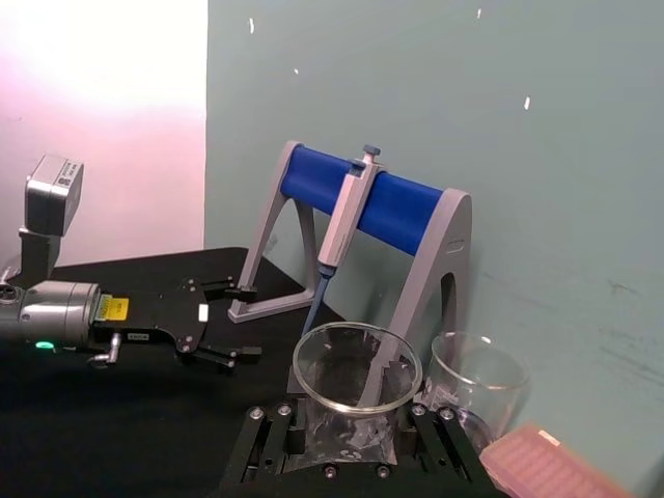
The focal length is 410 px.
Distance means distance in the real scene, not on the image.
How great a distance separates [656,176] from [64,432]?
574 mm

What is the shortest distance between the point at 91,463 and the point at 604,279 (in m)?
0.491

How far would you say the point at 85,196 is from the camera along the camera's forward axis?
943 millimetres

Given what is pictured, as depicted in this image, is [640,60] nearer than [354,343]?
No

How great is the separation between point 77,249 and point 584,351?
104.2cm

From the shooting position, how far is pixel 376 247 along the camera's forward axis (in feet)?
1.964

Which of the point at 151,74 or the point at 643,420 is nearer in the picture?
the point at 643,420

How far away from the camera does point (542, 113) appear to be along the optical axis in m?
0.389

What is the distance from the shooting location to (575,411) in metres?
0.397

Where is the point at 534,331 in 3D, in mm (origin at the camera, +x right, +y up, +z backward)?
(213, -86, -421)

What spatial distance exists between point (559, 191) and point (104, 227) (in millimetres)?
981

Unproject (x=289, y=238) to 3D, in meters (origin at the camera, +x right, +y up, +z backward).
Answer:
(-0.075, 0.021, -0.784)

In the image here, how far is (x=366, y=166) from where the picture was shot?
430 mm

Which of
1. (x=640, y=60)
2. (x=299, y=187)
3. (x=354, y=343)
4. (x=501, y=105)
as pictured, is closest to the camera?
(x=354, y=343)

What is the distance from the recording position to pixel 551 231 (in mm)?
396

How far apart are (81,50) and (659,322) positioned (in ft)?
3.422

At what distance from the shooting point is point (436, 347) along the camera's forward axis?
419mm

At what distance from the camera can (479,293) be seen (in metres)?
0.468

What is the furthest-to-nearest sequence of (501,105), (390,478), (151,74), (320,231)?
(151,74)
(320,231)
(501,105)
(390,478)

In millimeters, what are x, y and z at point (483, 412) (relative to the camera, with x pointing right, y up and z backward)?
(144, -152, -378)

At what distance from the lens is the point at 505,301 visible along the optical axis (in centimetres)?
44.3

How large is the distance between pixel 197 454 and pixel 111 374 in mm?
163
